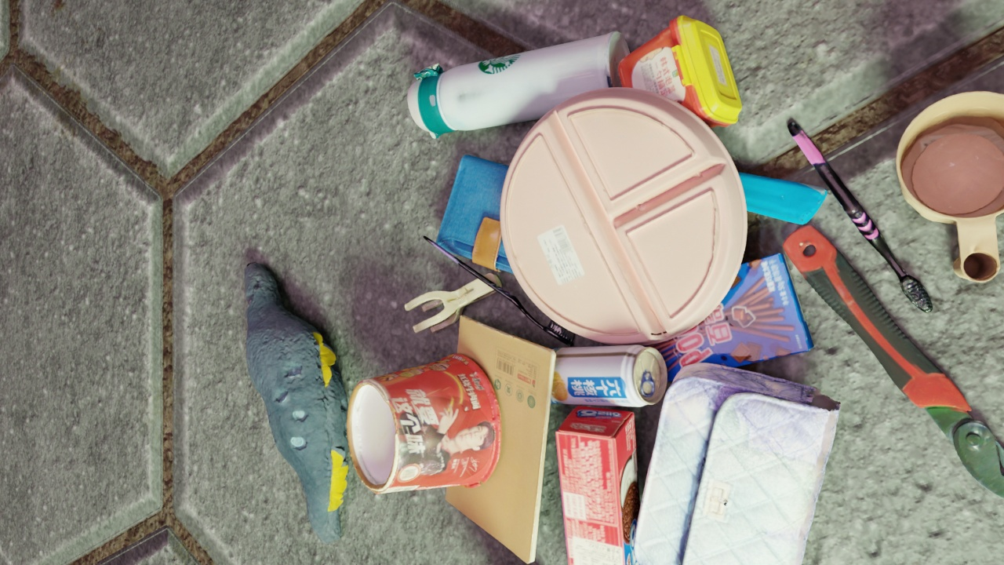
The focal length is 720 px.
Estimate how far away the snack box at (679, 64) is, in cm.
62.2
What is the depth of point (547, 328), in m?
0.718
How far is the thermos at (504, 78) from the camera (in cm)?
70.3
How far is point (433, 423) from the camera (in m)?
0.658
